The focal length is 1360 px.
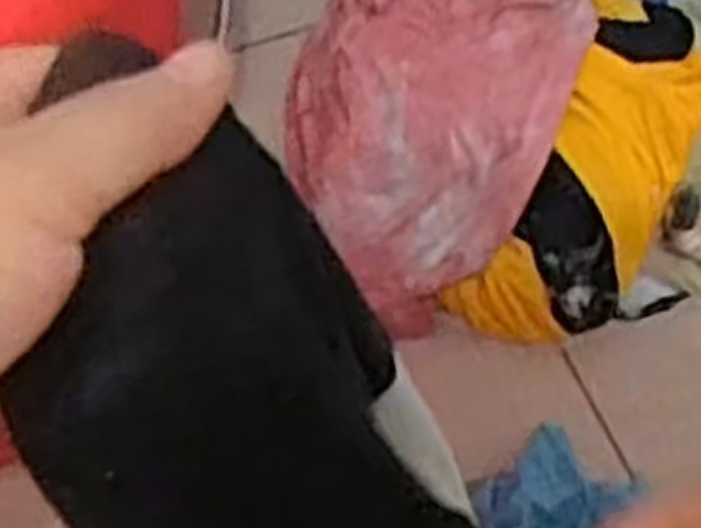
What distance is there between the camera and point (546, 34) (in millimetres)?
676

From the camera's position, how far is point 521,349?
0.705 m

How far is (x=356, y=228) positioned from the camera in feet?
2.218

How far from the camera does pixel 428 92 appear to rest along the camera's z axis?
0.677 meters

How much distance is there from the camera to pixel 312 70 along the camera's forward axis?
28.59 inches

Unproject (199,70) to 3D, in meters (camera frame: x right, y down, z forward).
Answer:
(-0.029, -0.038, 0.267)

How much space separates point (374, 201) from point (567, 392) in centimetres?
14.2

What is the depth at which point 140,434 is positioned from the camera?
29.5 cm

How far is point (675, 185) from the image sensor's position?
66.7 centimetres

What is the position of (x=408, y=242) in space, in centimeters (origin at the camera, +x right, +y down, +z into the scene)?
(2.9, -1.1, 67.3)

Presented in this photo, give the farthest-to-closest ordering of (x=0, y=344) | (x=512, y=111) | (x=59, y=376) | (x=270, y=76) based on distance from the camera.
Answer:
(x=270, y=76), (x=512, y=111), (x=59, y=376), (x=0, y=344)

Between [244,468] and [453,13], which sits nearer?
[244,468]

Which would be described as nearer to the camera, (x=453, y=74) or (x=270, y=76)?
(x=453, y=74)

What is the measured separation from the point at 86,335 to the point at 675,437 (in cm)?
48.5

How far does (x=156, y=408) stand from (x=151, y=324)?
0.061 feet

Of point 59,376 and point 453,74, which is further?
point 453,74

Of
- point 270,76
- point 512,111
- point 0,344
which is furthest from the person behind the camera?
point 270,76

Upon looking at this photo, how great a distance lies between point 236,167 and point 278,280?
27mm

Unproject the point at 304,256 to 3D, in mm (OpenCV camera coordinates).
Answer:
(-10, -2, 306)

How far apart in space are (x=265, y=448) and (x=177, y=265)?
1.79 inches

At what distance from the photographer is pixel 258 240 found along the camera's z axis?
0.982ft

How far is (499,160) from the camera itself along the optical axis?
668 millimetres

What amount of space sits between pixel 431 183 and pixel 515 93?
0.061 meters
